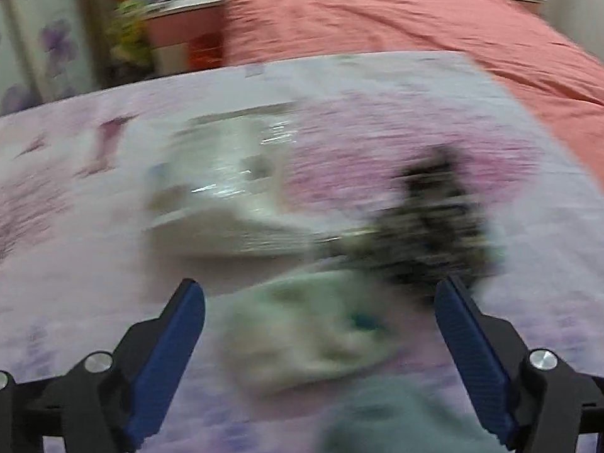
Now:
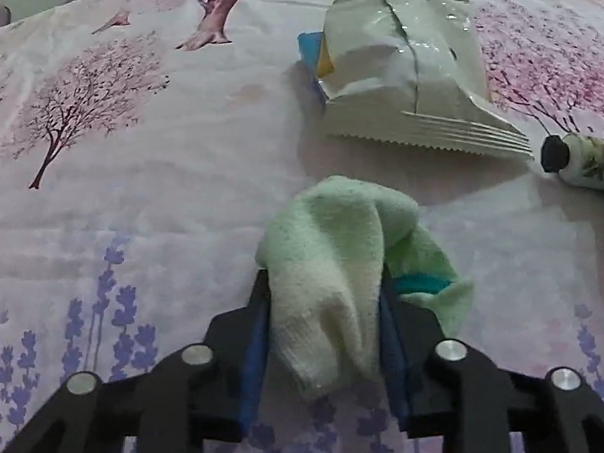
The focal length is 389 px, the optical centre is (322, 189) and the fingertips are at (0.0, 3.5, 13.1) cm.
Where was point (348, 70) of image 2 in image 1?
[166, 204]
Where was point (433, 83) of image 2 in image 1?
[225, 205]
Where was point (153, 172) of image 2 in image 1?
[60, 277]
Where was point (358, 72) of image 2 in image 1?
[178, 202]
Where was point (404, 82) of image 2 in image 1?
[207, 207]
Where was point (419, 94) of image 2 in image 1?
[214, 216]
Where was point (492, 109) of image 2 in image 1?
[275, 217]
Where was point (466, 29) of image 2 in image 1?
[282, 142]
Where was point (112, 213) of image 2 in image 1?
[36, 306]
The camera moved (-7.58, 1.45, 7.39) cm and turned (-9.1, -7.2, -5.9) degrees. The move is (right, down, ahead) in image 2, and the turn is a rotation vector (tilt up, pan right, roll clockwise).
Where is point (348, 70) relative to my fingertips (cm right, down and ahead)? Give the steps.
Same point in image 1: (166, 204)
Lens distortion: too large to triangulate
Depth by eye ≈ 15.7 cm
Right of the camera ≈ 1.1 cm
Down from the camera ≈ -5.0 cm
From the fingertips = (right, down, depth) − fingertips = (1.1, -5.0, 15.7) − (0.0, 3.5, 13.1) = (1.1, -8.5, 2.6) cm
Is that point where the fingertips would close? no
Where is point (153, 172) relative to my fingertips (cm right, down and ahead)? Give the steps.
Same point in image 1: (60, 277)
Lens distortion: too large to triangulate
Depth by eye ≈ 16.6 cm
Right of the camera ≈ -7.7 cm
Down from the camera ≈ -0.8 cm
From the fingertips = (right, down, depth) − fingertips = (-7.7, -0.8, 16.6) − (0.0, 3.5, 13.1) = (-7.7, -4.3, 3.5) cm
Is that point where the fingertips would close? no
